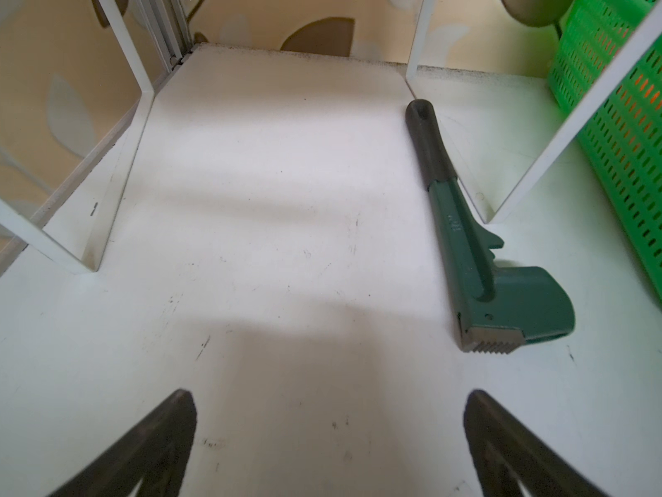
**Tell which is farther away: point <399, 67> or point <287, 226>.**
point <399, 67>

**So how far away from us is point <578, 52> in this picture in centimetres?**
Around 26.4 cm.

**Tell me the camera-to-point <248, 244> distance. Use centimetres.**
Close to 19.6 cm.

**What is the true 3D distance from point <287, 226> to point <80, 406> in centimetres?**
approx 14.7 cm

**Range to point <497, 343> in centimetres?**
Approximately 14.9 cm.

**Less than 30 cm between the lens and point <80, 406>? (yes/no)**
yes

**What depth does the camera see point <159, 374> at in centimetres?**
Somewhere near 15.1 cm.

